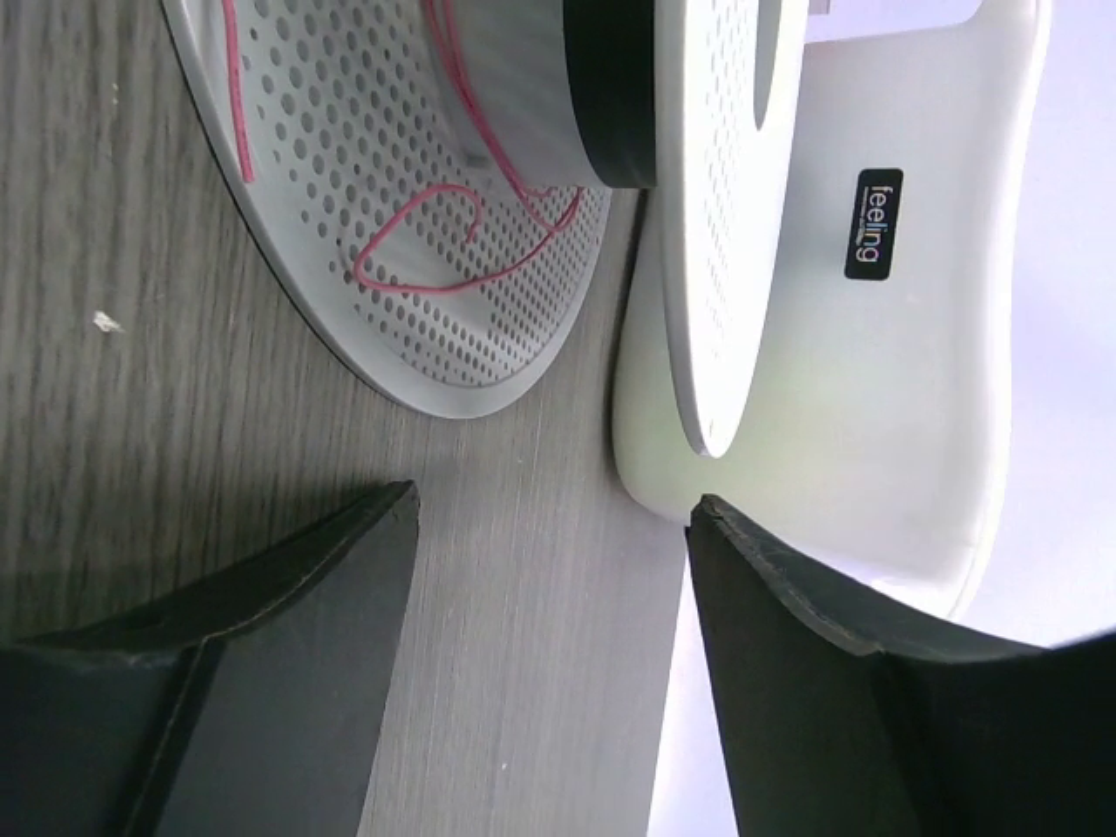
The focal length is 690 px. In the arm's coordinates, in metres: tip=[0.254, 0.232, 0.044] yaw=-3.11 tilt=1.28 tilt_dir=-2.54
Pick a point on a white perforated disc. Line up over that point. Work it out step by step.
White perforated disc: at (351, 138)
Going straight down, the gripper lands at: (418, 479)
Offset right in the picture ≈ -0.017 m
Offset up in the picture ≈ 0.073 m
Picture right, in the arm's axes = (cos(yaw), sin(yaw)) = (cos(-3.11), sin(-3.11)) = (-1.000, -0.032)
Picture up, in the arm's axes = (-sin(yaw), cos(yaw)) = (0.032, -1.000)
Move = offset right * picture right + offset up * picture up = -0.017 * (-1.000, -0.032) + 0.073 * (0.032, -1.000) = (0.019, -0.072) m
Target = tip + move = (0.254, 0.232) + (0.019, -0.072) = (0.273, 0.160) m
Length of the move = sqrt(0.019^2 + (-0.072)^2) = 0.074 m
Lined up before moving (within 0.02 m)? 0.074 >= 0.02, so no
